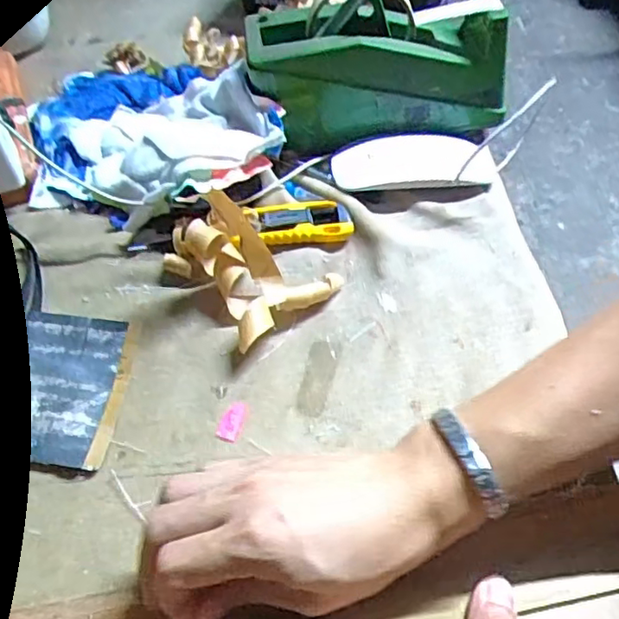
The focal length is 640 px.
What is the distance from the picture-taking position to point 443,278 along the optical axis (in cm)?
44.0

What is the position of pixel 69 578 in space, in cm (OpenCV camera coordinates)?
(-12.8, 14.4, 34.0)

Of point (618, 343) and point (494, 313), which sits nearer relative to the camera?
point (618, 343)

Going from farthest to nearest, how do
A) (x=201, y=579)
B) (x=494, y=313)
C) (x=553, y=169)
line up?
(x=553, y=169), (x=494, y=313), (x=201, y=579)

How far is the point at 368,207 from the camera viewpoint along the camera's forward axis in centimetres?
48.0

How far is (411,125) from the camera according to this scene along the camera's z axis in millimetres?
522

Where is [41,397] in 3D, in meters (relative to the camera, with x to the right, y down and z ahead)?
(-0.168, 0.055, 0.399)

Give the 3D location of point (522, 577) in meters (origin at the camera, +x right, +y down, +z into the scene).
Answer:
(0.105, 0.132, 0.314)

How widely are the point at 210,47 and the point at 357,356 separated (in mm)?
359

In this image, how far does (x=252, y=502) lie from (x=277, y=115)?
1.002ft

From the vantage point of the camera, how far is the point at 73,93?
1.888 ft

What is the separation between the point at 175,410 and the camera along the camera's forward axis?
0.396m

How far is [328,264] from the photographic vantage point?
0.457m

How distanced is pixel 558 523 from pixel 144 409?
0.246m

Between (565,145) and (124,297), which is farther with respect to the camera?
(565,145)

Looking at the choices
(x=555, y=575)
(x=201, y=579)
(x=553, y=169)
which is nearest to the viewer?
(x=201, y=579)

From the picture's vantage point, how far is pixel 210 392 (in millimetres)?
401

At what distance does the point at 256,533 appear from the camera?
0.878 ft

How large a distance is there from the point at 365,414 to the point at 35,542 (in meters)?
0.200

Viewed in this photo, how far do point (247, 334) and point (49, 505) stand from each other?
0.494 feet

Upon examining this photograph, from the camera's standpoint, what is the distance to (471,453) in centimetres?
28.9

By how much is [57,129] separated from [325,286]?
29.2 centimetres
